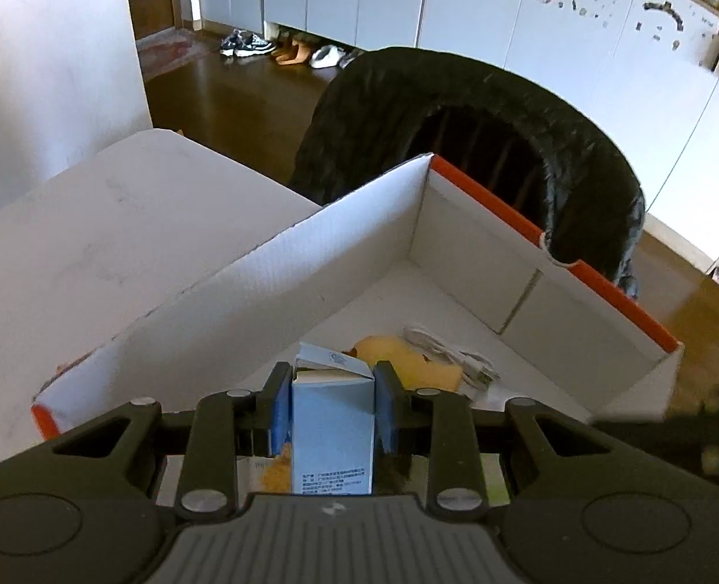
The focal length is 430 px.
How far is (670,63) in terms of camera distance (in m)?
1.101

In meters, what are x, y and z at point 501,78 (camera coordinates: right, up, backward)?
(0.198, 0.287, -0.520)

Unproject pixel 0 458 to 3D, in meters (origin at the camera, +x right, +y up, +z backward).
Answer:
(-0.257, -0.128, -0.218)

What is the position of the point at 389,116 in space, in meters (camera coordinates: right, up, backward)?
(0.046, 0.251, -0.588)

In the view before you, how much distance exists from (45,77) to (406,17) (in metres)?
1.503

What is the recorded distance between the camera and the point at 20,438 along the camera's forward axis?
232mm

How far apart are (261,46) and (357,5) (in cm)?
69.8

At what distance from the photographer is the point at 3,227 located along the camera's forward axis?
1.117ft

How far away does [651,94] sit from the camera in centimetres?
122.9

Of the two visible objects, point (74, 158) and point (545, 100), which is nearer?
point (545, 100)

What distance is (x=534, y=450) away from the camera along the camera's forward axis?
0.073 meters

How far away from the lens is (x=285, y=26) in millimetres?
2154

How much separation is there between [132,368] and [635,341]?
0.283 m

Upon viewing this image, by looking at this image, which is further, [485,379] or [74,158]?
[74,158]

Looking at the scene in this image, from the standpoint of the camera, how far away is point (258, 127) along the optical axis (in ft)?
5.869

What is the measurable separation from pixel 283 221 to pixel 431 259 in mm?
137

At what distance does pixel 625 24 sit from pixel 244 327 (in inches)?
65.47

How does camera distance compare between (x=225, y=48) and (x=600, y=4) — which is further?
(x=225, y=48)

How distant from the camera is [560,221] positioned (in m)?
0.528

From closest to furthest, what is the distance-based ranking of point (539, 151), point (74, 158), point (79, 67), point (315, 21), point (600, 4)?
point (539, 151) < point (79, 67) < point (74, 158) < point (600, 4) < point (315, 21)

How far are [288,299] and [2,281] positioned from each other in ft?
0.953

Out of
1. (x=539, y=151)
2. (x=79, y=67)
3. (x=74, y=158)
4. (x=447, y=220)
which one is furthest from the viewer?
(x=74, y=158)

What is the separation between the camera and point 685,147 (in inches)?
49.79
